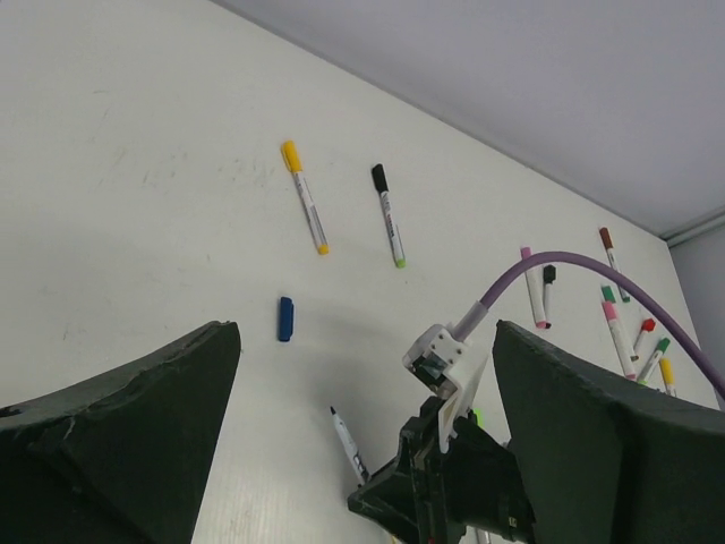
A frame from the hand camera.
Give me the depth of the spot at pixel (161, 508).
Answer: 3.8 in from the camera.
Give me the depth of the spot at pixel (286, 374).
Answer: 15.8 in from the camera.
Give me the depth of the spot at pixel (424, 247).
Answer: 21.8 in from the camera.
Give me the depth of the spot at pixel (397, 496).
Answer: 13.2 in from the camera.
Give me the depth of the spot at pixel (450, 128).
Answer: 27.2 in from the camera.
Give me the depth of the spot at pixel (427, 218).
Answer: 22.8 in from the camera.
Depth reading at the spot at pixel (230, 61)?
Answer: Close to 20.6 in.
